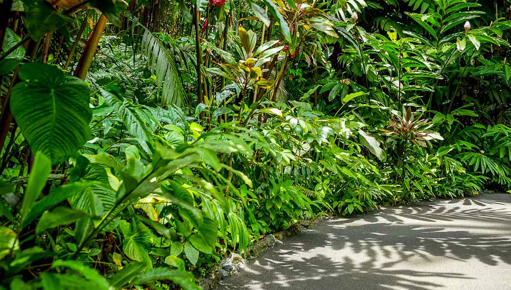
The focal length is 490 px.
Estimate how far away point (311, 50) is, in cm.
451.2
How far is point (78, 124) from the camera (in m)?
1.872
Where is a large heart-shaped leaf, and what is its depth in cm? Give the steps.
Location: (51, 110)
Edges: (32, 63), (70, 155)
Size in pixels = sqrt((70 - 32)^2 + (155 - 63)^2) = 100 px
Physical size ≈ 38.0 cm
Depth = focal length * physical size / size in pixels = 490 * 38.0 / 100 = 186.2 cm
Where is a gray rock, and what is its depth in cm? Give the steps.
Location: (264, 244)
Edges: (250, 253), (276, 237)
Size in pixels = sqrt((276 - 250)^2 + (253 - 237)^2) = 31 px
Physical size ≈ 26.5 cm
Depth = focal length * physical size / size in pixels = 490 * 26.5 / 31 = 418.9 cm
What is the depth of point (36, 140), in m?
1.802
